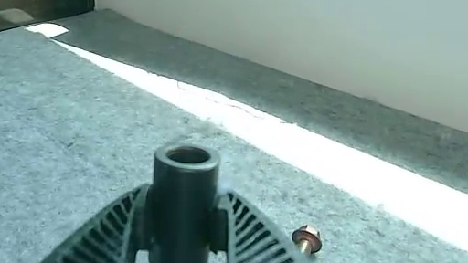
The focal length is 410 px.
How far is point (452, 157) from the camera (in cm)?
38.9
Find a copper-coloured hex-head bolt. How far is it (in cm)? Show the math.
Position in the image: (306, 236)
Edges: (300, 227), (317, 251)
Size in pixels = √((317 - 300)² + (251 - 227)²) = 29 px
True size ≈ 1.9 cm
Depth = focal length · true size / size in pixels = 410 · 1.9 / 29 = 26.9 cm
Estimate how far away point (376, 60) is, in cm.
46.8
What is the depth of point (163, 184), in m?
0.116
